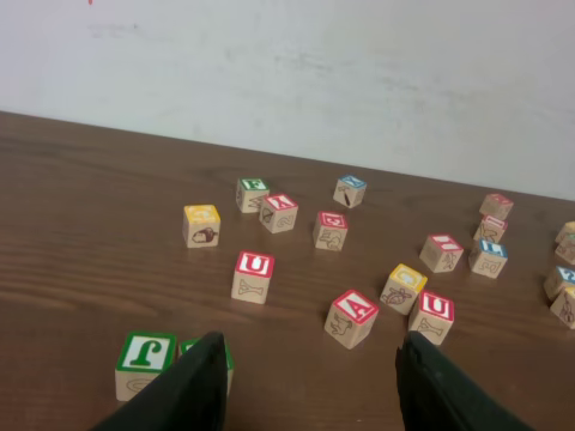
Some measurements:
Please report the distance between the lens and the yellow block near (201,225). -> Close to 37.9 centimeters.
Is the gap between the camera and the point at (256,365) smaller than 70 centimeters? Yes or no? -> yes
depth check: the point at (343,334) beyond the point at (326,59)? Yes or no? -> no
